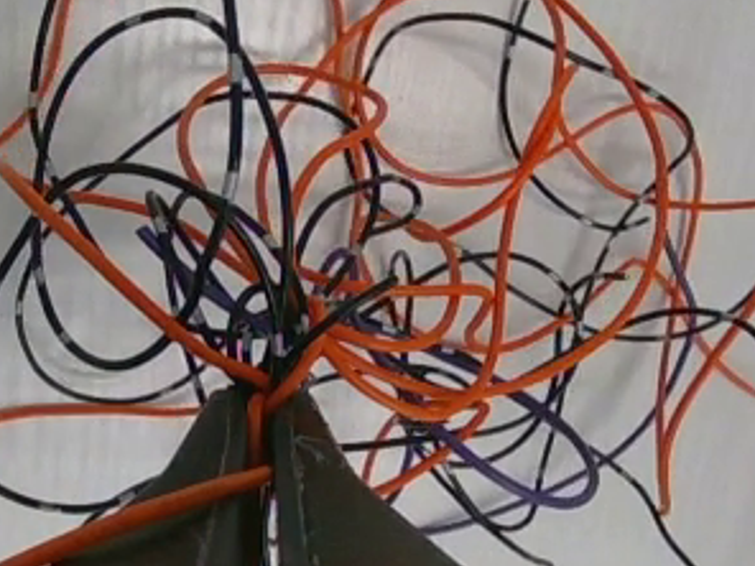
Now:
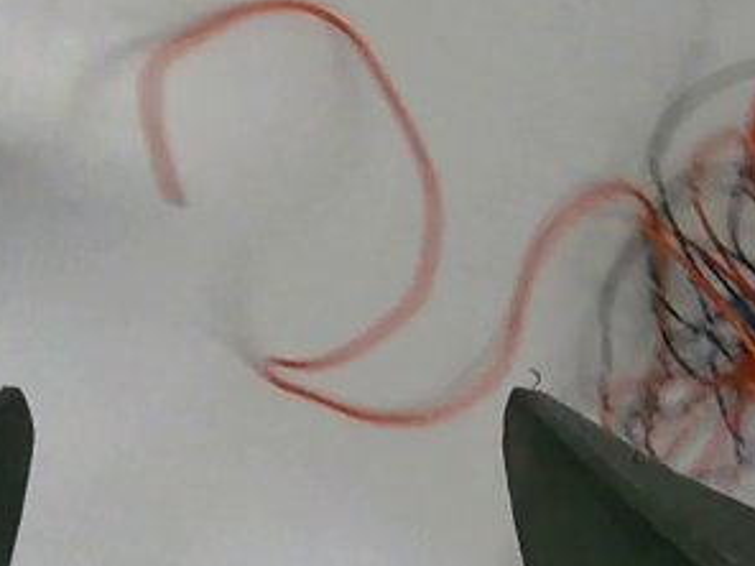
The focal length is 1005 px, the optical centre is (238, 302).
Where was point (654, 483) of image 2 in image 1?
on the gripper
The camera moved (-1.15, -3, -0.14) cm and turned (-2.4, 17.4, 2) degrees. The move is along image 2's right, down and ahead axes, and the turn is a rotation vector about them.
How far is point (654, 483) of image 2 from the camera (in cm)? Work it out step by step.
Match in image 1: it moves with the camera, so can't triangulate
Estimated depth ≈ 10.2 cm
